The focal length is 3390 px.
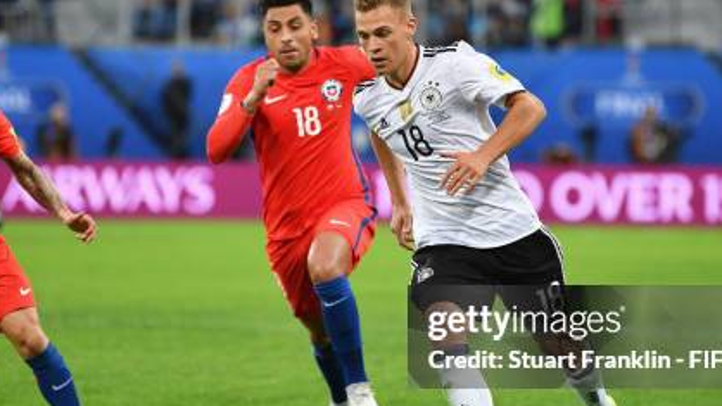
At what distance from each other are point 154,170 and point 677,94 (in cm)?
976

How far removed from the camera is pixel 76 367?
2569 centimetres

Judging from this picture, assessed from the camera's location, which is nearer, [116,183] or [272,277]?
[272,277]

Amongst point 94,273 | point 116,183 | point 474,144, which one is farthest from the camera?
point 116,183

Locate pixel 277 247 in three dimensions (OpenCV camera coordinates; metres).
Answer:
(-0.47, 0.25, 19.15)

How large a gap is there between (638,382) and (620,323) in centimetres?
536

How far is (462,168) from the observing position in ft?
47.6

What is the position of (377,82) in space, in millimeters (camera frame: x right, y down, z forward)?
(77, -569, 15970)

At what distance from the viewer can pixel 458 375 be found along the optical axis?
1484 cm

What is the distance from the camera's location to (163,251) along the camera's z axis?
4737 centimetres

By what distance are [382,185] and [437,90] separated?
40.1 m

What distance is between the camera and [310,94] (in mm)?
18990

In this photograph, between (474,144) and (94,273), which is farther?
(94,273)

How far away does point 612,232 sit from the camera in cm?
5381

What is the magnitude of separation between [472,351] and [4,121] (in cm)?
374

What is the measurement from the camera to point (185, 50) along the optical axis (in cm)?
6431

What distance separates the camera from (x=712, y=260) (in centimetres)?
4347

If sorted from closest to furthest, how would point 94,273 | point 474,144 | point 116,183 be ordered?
point 474,144 < point 94,273 < point 116,183

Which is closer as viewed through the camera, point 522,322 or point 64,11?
point 522,322

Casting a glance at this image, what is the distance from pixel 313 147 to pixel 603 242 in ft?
100.0

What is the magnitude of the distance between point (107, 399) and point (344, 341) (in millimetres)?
4272

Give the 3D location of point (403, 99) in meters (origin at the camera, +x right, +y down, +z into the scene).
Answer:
(0.19, -0.48, 15.60)

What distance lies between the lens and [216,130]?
707 inches
